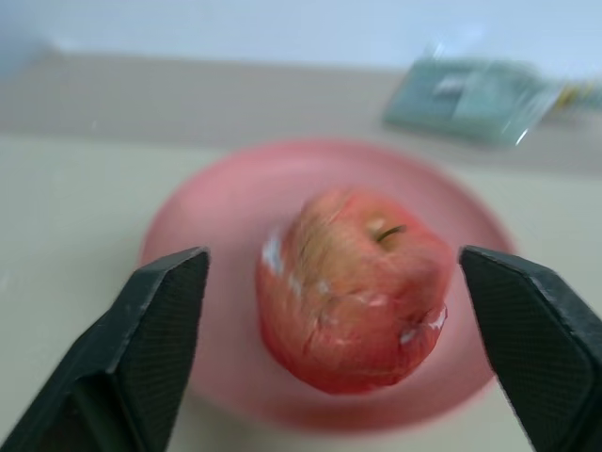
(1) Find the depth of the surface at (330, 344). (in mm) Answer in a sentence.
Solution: In this image, the depth of the surface at (330, 344) is roughly 122mm.
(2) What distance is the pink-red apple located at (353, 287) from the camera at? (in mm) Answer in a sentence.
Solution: The camera is separated from the pink-red apple located at (353, 287) by 123mm.
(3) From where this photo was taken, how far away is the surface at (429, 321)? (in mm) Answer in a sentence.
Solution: The surface at (429, 321) sits 124mm from the camera.
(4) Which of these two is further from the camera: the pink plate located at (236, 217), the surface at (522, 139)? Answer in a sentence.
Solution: Out of the pink plate located at (236, 217) and the surface at (522, 139), the one further from the camera is the surface at (522, 139).
